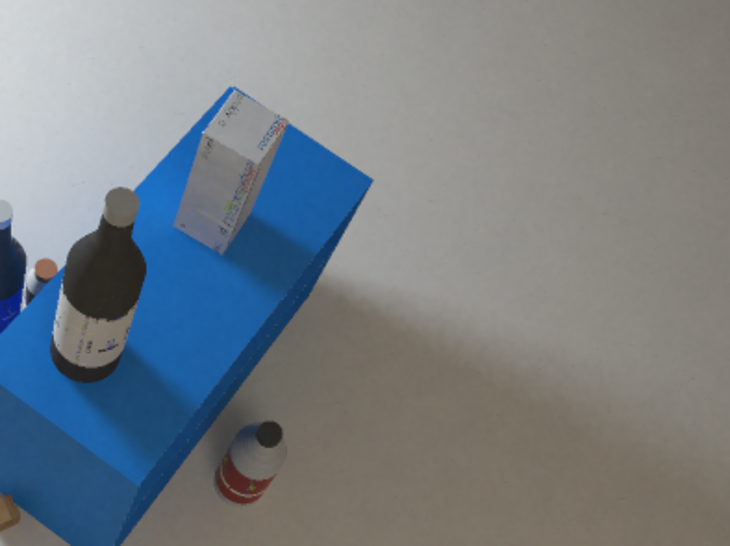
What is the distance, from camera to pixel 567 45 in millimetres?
2165

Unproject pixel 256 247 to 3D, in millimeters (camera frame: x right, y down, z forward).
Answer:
(-125, -30, 1400)

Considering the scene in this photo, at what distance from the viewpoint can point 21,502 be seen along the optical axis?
1464mm

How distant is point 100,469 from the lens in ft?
4.070

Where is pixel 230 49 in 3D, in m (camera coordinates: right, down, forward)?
(-0.216, -0.363, 1.939)

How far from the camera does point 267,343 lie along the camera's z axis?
1.692 m

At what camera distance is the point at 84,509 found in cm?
135.8

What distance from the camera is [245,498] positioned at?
154.0 centimetres

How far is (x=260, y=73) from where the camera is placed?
6.341ft

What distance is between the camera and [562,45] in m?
2.161

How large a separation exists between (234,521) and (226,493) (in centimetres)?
4.2

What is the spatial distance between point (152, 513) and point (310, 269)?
37.5cm
